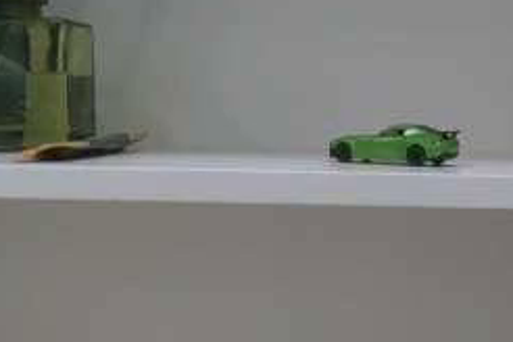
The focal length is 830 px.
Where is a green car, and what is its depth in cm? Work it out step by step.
Location: (405, 142)
Opposite edges: (334, 140), (457, 147)
Apparent span = √((457 − 334)² + (147 − 140)²) = 123 px
True span ≈ 7.7 cm
Depth = focal length × true span / apparent span = 830 × 7.7 / 123 = 52.0 cm
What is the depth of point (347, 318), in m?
0.71
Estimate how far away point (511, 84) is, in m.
0.67
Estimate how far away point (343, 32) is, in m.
0.66
